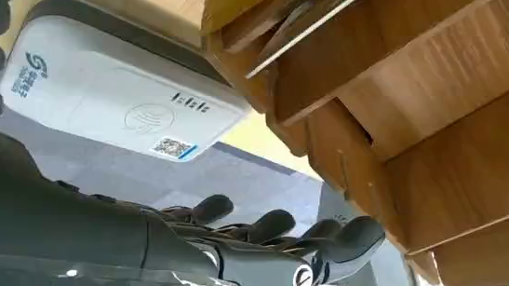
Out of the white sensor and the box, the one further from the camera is the white sensor.
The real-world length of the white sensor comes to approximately 12.0 cm.
